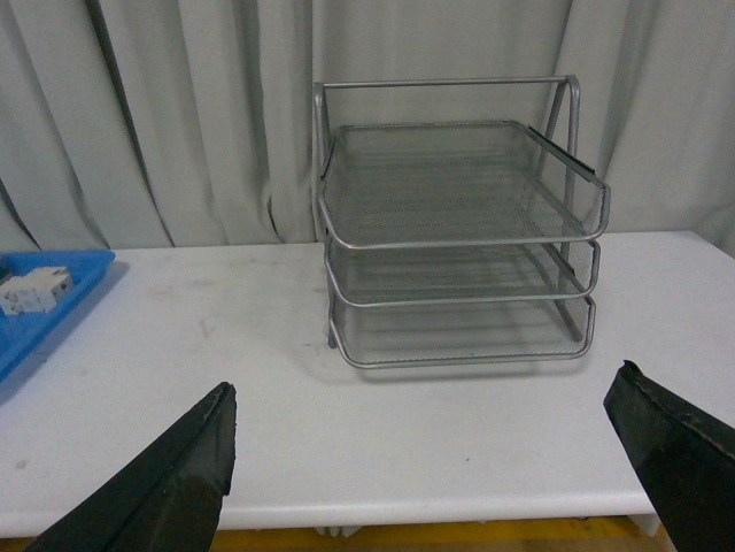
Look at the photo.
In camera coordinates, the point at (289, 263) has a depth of 69.4 centimeters.
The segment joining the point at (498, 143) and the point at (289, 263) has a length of 35.8 centimeters.
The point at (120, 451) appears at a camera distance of 41.3 centimeters.
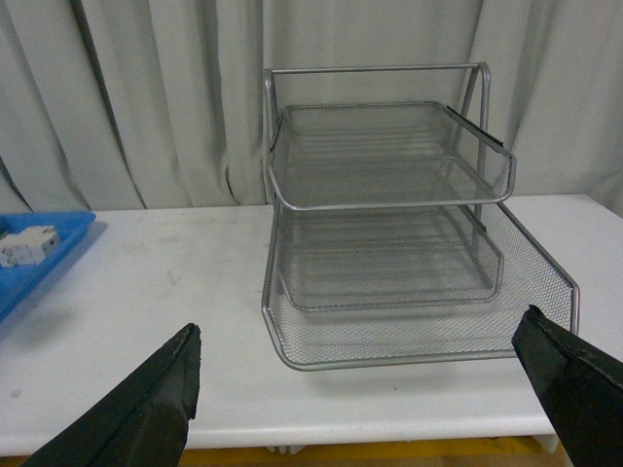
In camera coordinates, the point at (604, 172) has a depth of 70.9 centimeters.
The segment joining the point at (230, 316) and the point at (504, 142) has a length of 54.7 centimeters.
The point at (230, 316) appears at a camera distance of 49.3 centimeters.
